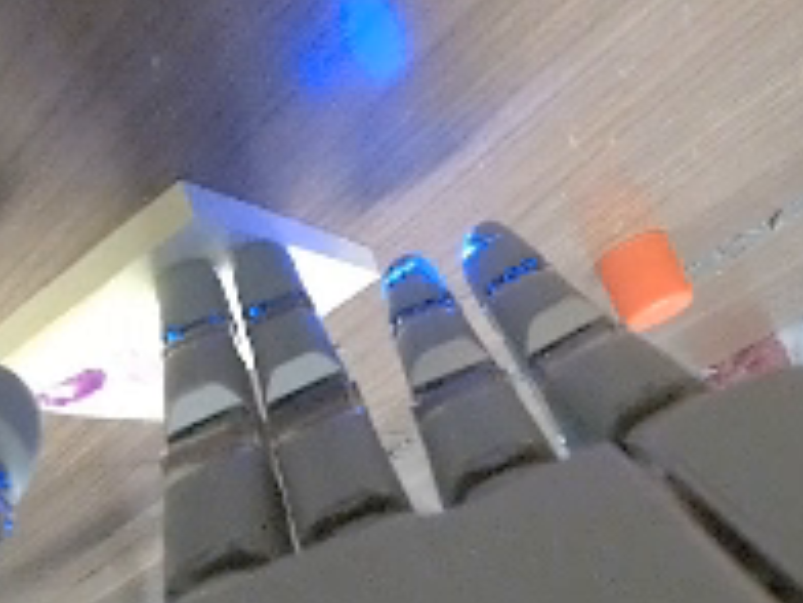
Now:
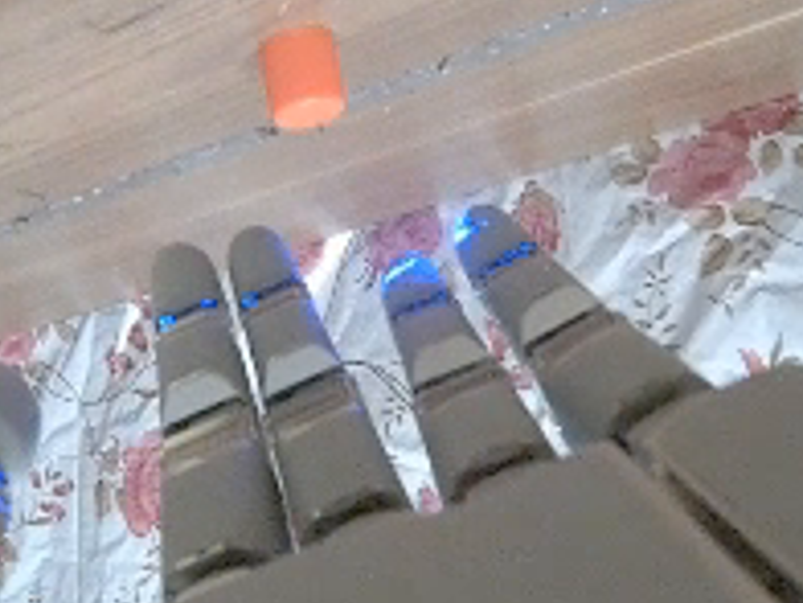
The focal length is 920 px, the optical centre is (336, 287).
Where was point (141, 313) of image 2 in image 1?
hidden
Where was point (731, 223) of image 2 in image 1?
out of view
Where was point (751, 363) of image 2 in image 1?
out of view
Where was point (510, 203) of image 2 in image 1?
out of view
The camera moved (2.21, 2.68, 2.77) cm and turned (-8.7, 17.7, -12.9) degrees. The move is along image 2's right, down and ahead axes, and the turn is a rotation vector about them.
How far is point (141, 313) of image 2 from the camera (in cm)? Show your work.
In image 1: hidden, so can't triangulate
Estimated depth ≈ 75.7 cm
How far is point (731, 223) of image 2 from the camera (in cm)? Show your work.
In image 1: out of view, so can't triangulate
Estimated depth ≈ 56.1 cm
